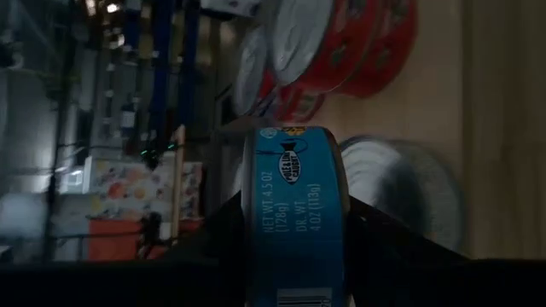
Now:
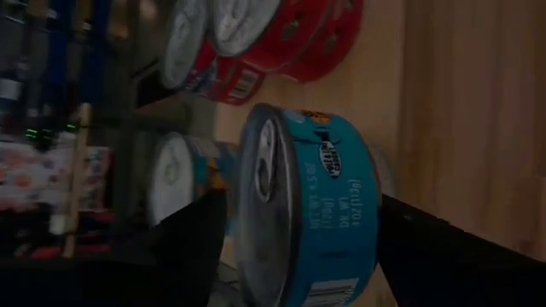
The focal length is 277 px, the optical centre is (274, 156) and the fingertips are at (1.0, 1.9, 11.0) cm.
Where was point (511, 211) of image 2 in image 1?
out of view
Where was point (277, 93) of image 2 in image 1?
[338, 110]
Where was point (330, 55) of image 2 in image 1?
[384, 70]
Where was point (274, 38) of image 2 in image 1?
[323, 65]
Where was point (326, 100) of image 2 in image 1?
[384, 113]
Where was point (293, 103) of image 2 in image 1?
[352, 119]
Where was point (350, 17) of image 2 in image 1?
[400, 32]
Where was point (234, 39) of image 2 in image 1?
[289, 68]
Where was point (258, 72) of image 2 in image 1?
[316, 93]
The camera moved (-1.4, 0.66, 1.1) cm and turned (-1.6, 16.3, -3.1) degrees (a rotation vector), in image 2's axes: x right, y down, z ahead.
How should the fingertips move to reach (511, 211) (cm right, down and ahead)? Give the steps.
Match in image 1: out of view, so can't triangulate
Depth by eye ≈ 22.1 cm
Right of the camera ≈ 19.1 cm
Down from the camera ≈ 4.4 cm
From the fingertips = (right, down, depth) - fingertips = (19.1, 4.4, 22.1) - (1.0, 1.9, 11.0) = (18.1, 2.5, 11.1) cm
Between the fingers? no
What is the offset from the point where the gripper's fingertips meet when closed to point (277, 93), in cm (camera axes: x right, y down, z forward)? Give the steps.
Match in image 1: (338, 110)
Lens distortion: small
Without the rotation = (338, 110) rotated by (1.6, -16.3, 3.1) degrees = (261, 105)
Disparity in x = 261 - 277 = -16 px
Pixels from centre = 261 - 274 = -13 px
Depth = (focal length · move right - pixels from centre · move ahead) / disparity = (277 · (-1.4) - (-13) · 1.1) / (-16) = (-387.8 - (-14.3)) / (-16) = -373.5 / (-16) = 23.3 cm
Right of the camera = (x - centre x) · depth / focal length = (277 - 274) · 23.3 / 277 = 0.3 cm
Down from the camera = (y - centre y) · depth / focal length = (93 - 156) · 23.3 / 277 = -5.3 cm
From the fingertips = (right, down, depth) - fingertips = (0.3, -5.3, 23.3) - (1.0, 1.9, 11.0) = (-0.7, -7.2, 12.3) cm
Between the fingers? no
